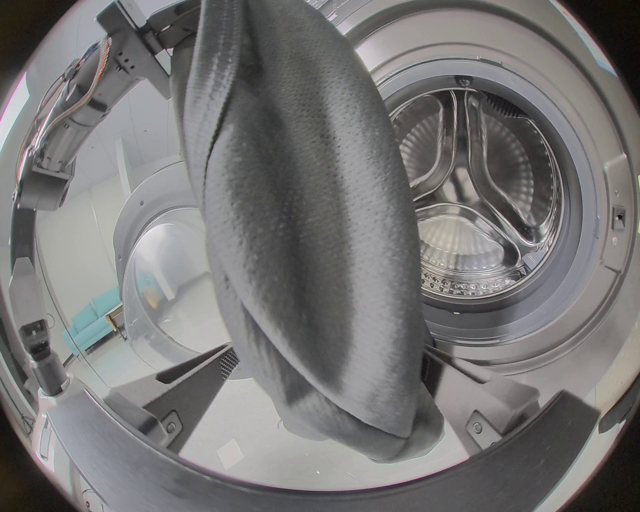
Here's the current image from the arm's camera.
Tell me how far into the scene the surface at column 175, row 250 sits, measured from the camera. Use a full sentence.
The surface at column 175, row 250 appears at a camera distance of 24.2 cm.

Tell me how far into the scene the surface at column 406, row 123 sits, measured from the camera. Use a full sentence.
The surface at column 406, row 123 appears at a camera distance of 34.1 cm.

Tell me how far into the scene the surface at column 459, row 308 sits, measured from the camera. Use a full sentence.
The surface at column 459, row 308 appears at a camera distance of 22.4 cm.

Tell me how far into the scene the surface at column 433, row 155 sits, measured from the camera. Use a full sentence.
The surface at column 433, row 155 appears at a camera distance of 33.2 cm.

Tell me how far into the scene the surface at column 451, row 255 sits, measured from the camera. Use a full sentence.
The surface at column 451, row 255 appears at a camera distance of 38.9 cm.

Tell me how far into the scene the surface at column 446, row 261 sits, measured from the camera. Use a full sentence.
The surface at column 446, row 261 appears at a camera distance of 39.8 cm.

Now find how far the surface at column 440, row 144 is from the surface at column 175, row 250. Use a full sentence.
The vector from the surface at column 175, row 250 to the surface at column 440, row 144 has a length of 58.3 cm.

